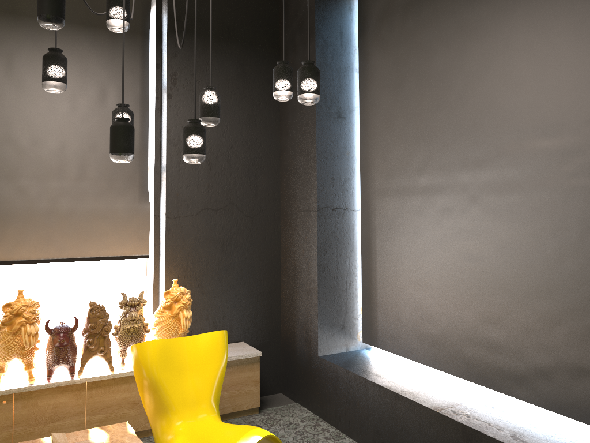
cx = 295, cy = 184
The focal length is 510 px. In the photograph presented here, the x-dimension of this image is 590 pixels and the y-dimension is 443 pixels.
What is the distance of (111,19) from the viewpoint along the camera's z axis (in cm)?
2245

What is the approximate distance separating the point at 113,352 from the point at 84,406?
591 mm

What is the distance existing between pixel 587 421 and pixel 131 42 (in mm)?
4333

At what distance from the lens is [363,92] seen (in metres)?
4.49

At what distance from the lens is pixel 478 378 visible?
3.31 metres

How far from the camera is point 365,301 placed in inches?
173

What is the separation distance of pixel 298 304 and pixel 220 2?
112 inches

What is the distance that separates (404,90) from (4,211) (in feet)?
10.8

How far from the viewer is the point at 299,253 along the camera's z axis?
4556 millimetres

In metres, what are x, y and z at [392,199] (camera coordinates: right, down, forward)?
(0.79, 0.12, 4.11)

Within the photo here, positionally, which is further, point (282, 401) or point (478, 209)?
point (282, 401)

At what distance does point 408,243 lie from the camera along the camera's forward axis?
3929 mm

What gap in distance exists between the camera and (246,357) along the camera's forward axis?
4203mm

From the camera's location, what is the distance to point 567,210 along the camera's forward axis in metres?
2.80

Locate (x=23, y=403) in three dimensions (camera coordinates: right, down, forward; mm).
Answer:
(-1844, 1484, 3459)

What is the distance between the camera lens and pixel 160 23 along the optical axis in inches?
184

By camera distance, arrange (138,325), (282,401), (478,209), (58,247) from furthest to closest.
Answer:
1. (282,401)
2. (58,247)
3. (138,325)
4. (478,209)

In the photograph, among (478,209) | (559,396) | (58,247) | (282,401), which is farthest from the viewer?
(282,401)

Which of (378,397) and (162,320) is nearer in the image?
(378,397)

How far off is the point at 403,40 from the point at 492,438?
283 cm

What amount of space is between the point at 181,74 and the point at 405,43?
1.95 metres

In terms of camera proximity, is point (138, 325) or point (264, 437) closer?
point (264, 437)

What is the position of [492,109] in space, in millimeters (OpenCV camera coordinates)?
(1266, -480, 3259)
